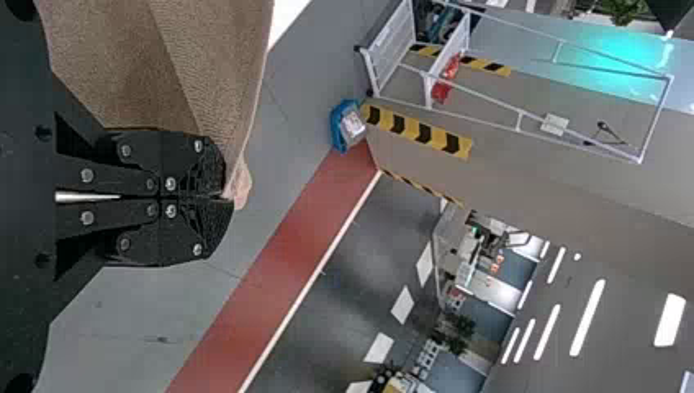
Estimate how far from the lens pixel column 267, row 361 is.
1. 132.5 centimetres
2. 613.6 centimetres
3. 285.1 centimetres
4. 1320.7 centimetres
3
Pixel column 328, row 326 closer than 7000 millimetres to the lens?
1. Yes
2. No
1
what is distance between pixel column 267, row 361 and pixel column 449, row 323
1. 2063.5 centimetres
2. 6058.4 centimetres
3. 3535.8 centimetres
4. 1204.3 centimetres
4
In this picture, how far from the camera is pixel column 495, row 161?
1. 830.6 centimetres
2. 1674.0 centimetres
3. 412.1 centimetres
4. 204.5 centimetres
4
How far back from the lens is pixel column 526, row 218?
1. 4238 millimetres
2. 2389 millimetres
2
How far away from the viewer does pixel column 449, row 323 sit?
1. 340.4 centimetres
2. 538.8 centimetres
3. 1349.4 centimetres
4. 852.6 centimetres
3
